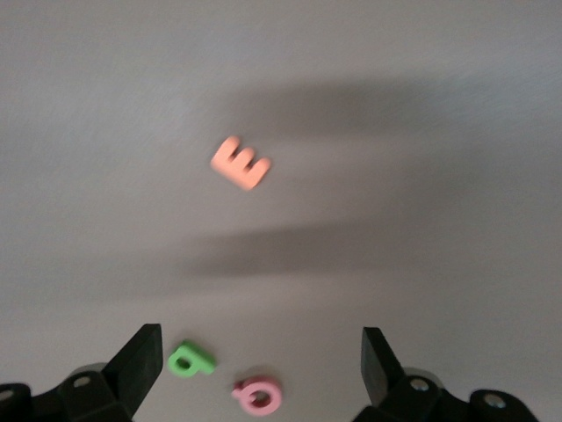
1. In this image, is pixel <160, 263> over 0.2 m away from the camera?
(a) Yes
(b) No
(a) Yes
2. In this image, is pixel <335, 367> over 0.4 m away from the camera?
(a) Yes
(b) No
(b) No
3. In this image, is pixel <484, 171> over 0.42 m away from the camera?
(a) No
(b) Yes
(a) No
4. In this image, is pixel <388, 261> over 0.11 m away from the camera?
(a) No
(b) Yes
(b) Yes
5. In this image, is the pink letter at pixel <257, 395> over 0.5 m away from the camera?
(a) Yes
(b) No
(b) No
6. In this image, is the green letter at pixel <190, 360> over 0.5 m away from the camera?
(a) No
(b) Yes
(a) No
